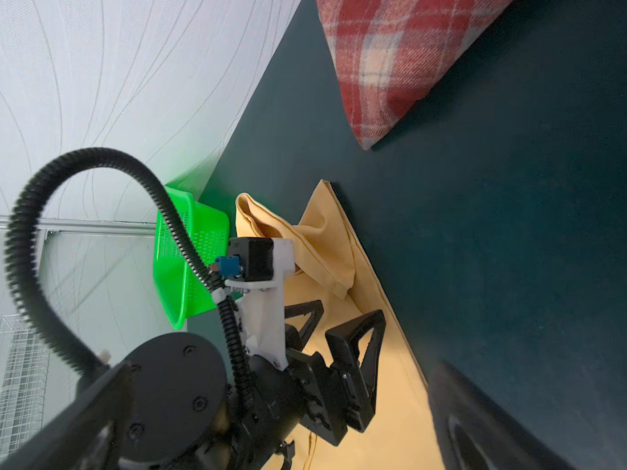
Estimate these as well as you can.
What forward advance puts the fingertips level with the cloth seen at (390, 455) in centimeters? 8.7
What's the planar correction from the current tool axis to the cloth seen at (390, 455) in centimeters? right by 10.5, then down by 22.4
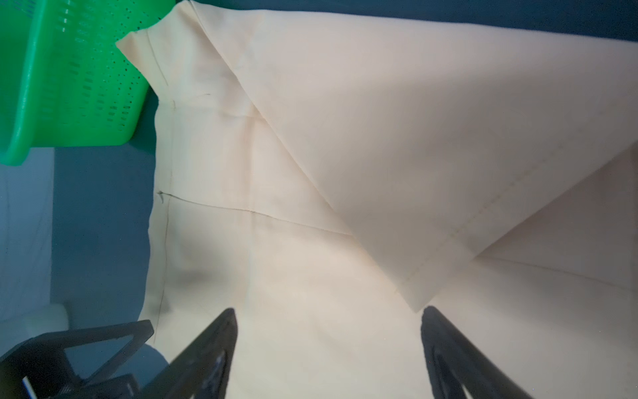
What forward advance puts the fingertips level with the cloth seen at (362, 144) in centimeters? 8.7
What's the planar correction from the current tool axis to the green basket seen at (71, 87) in centimeters? left by 24.2, then up by 7.5
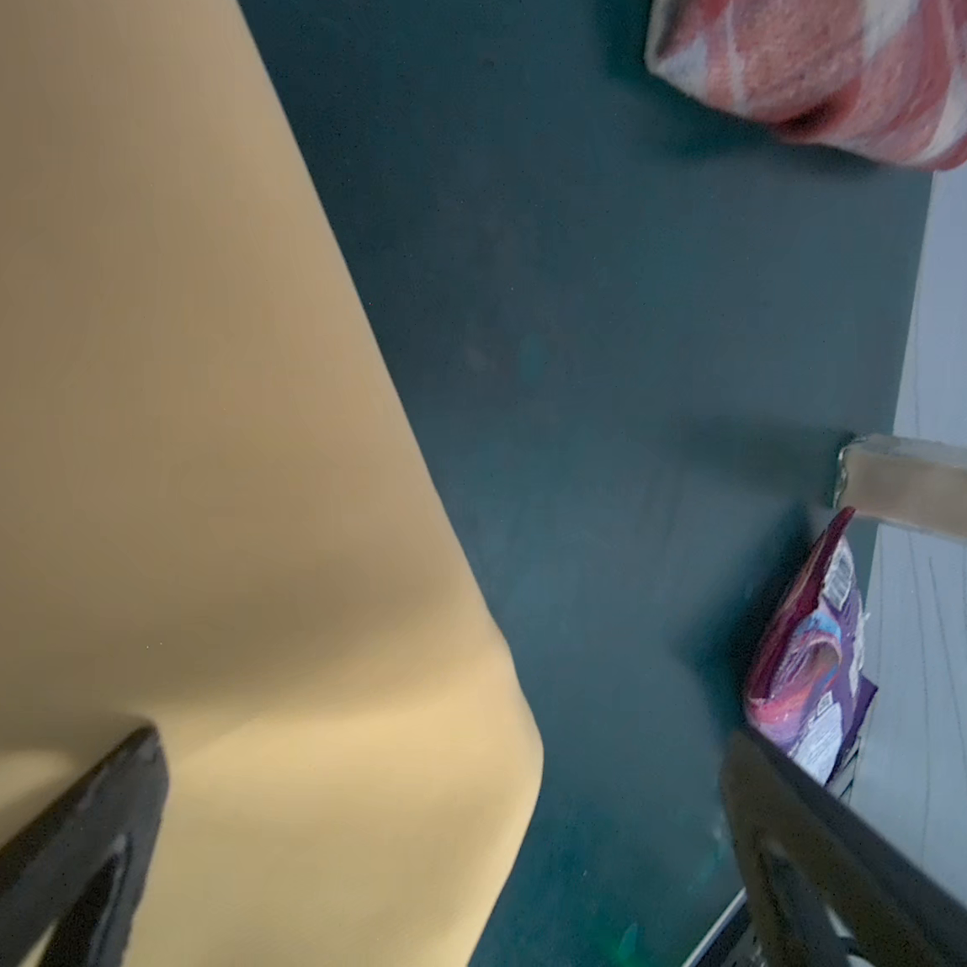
What forward advance puts the fingertips level with the cloth seen at (868, 53) in centimeters? 15.1
What's the planar correction from the current tool axis to the cloth seen at (868, 53) in centimeters? right by 13.9, then up by 11.2
